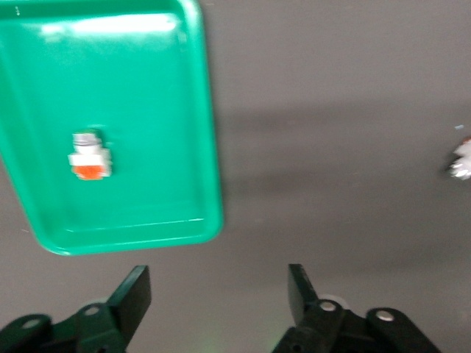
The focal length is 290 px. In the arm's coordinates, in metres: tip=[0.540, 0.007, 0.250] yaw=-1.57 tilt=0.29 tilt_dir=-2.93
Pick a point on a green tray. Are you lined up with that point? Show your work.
Green tray: pixel (115, 68)
Where the gripper would land: (218, 157)
Gap right in the picture ≈ -0.123 m
Gap up in the picture ≈ 0.123 m
Picture right, in the arm's axes = (cos(yaw), sin(yaw)) = (cos(-1.57), sin(-1.57)) = (0.001, -1.000)
Picture up, in the arm's axes = (-sin(yaw), cos(yaw)) = (1.000, 0.001)
Move = gap right × picture right + gap up × picture up = -0.123 × (0.001, -1.000) + 0.123 × (1.000, 0.001) = (0.123, 0.123) m
Target = tip + move = (0.540, 0.007) + (0.123, 0.123) = (0.663, 0.130) m
Length of the move = √(0.123² + 0.123²) = 0.174 m
Lined up (within 0.02 m)? 0.174 ≥ 0.02, so no
